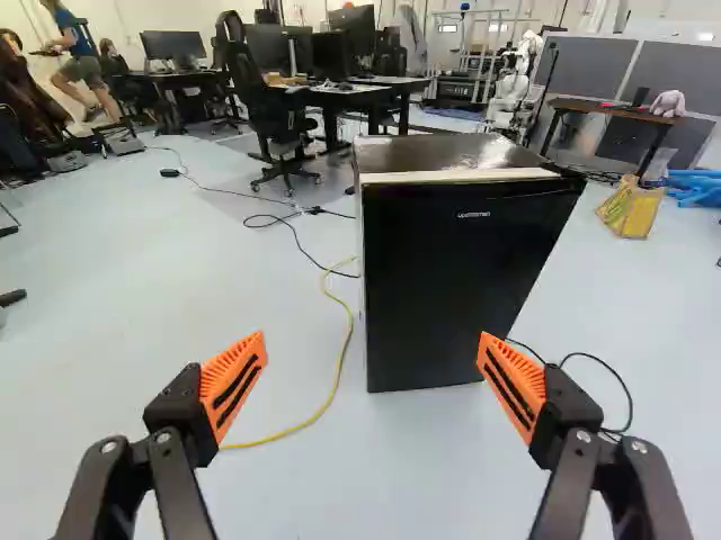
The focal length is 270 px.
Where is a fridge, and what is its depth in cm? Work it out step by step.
Position in the image: (451, 280)
Endpoints: (360, 265), (548, 254)
Apparent span = √((548 - 360)² + (265 - 254)²) = 188 px
Physical span ≈ 46.6 cm
Depth = focal length × physical span / apparent span = 270 × 46.6 / 188 = 66.9 cm
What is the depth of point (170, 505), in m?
0.08
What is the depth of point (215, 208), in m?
2.23
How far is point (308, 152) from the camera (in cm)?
339.3
